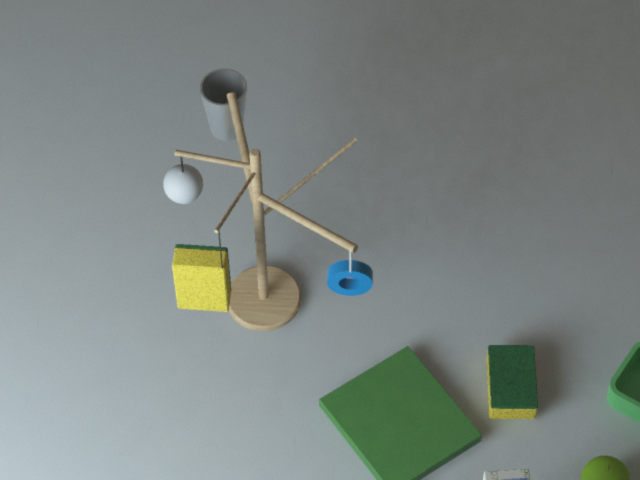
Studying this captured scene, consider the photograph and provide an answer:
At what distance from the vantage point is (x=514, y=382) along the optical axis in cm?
272.1

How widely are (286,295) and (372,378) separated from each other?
0.201m

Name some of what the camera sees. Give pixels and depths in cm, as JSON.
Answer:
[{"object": "sponge", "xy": [512, 382], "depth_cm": 272.1}]

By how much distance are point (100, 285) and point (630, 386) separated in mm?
832

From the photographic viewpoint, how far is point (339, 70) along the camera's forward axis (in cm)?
310.8

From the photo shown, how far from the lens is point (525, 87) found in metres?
3.084

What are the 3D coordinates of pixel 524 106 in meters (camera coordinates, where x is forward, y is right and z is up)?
(3.061, 0.342, 0.223)

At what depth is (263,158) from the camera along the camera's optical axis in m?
3.004

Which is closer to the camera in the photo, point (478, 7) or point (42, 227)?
point (42, 227)

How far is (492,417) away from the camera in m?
2.724

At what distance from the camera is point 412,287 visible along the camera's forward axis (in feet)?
9.387

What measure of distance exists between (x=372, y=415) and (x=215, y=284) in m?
0.322

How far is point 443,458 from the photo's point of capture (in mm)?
2670

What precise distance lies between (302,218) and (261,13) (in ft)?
2.352

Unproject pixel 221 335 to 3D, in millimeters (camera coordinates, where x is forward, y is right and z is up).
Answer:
(2814, -151, -147)

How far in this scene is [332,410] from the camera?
271.6 centimetres

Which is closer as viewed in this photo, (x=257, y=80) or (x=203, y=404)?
(x=203, y=404)
